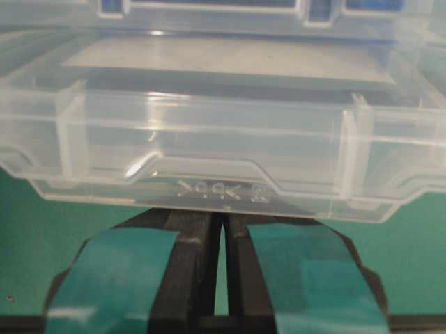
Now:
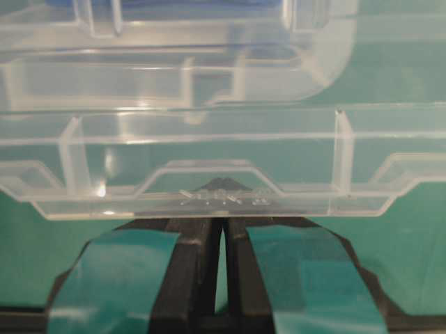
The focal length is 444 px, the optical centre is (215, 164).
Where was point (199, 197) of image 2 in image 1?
moved
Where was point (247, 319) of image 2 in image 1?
on the gripper
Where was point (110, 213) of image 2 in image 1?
moved
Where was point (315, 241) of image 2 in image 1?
on the gripper
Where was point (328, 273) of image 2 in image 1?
on the gripper
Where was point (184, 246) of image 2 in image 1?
on the gripper
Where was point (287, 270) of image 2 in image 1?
on the gripper
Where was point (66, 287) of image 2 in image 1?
on the gripper
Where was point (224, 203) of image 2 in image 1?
moved
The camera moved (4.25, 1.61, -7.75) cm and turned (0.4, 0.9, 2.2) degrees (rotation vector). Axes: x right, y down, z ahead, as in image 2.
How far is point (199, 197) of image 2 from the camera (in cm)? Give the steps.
In image 1: it moved, so can't triangulate
Depth by eye ≈ 10.7 cm
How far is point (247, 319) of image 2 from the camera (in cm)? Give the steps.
In image 1: it moves with the camera, so can't triangulate
Depth by eye ≈ 6.8 cm
